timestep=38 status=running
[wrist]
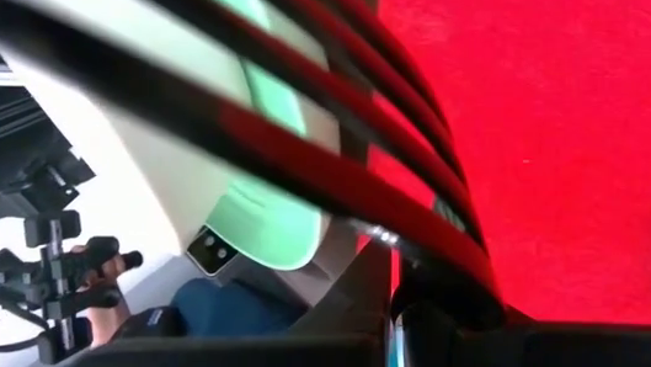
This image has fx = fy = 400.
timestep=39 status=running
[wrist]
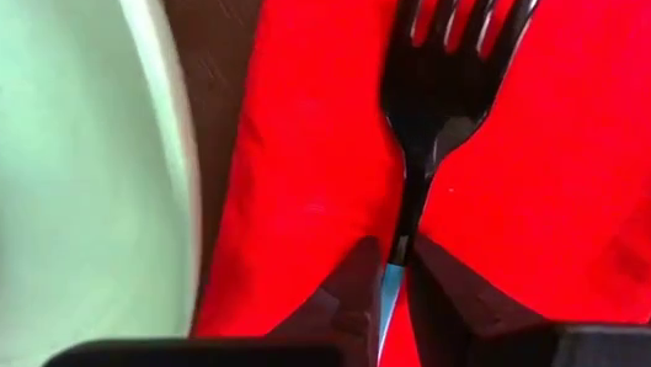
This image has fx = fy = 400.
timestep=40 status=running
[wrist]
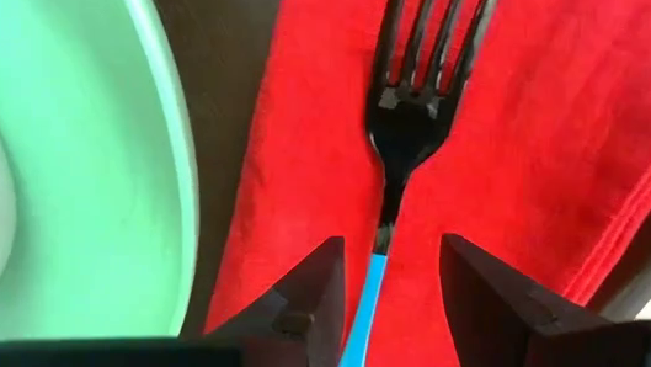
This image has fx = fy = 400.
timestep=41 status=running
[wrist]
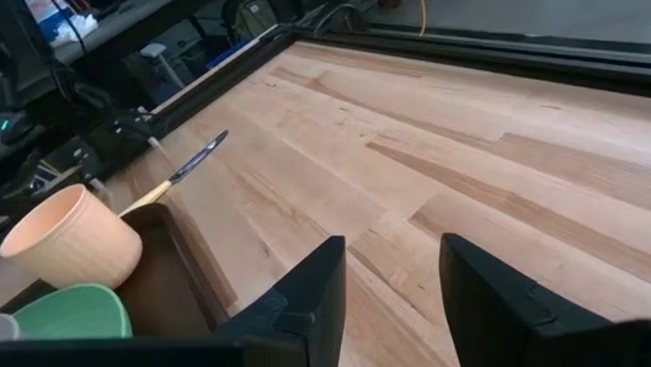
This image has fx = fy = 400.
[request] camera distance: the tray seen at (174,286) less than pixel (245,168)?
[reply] yes
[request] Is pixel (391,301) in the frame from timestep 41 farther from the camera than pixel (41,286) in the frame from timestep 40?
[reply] yes
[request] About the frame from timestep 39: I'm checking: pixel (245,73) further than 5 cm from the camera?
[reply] yes
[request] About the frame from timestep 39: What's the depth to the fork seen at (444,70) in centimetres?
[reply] 8.1 cm
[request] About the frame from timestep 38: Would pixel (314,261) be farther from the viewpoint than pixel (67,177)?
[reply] no
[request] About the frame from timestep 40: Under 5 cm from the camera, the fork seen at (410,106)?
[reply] no
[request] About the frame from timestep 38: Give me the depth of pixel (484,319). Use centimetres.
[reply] 6.0 cm
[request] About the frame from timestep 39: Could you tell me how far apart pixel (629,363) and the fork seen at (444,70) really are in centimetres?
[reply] 6.2 cm
